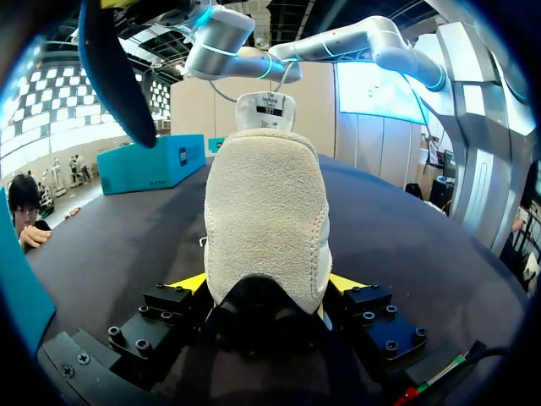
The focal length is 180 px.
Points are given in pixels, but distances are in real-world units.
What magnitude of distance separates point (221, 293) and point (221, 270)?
1.1 centimetres

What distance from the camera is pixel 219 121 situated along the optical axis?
86.06 inches

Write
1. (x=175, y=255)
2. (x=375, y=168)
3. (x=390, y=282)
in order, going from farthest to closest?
(x=375, y=168), (x=175, y=255), (x=390, y=282)

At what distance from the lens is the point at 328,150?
209.2 cm

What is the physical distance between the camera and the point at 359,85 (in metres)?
1.437

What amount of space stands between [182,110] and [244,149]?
282.6 centimetres

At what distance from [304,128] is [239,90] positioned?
1.009 metres

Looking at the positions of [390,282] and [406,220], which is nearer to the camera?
[390,282]

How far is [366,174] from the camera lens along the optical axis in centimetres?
55.4

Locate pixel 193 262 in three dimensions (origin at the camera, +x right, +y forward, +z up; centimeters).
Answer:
(-7.9, 17.1, -5.9)

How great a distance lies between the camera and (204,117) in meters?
2.178

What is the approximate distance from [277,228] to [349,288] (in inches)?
1.94

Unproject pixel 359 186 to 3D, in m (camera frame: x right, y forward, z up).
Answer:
(0.233, 0.417, 0.053)

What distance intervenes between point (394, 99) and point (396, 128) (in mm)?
838

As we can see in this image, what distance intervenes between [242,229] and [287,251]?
0.021 meters

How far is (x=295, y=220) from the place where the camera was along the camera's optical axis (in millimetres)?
72

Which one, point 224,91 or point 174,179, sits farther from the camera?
point 224,91

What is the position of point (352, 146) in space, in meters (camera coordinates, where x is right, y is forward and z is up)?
(1.065, 2.028, 0.775)

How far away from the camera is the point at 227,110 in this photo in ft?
6.937

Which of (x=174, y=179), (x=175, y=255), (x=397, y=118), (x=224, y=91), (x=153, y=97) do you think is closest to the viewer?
(x=175, y=255)

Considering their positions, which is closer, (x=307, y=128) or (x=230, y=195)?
(x=230, y=195)

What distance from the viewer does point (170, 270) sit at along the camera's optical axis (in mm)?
157

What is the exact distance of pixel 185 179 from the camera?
1.669 ft
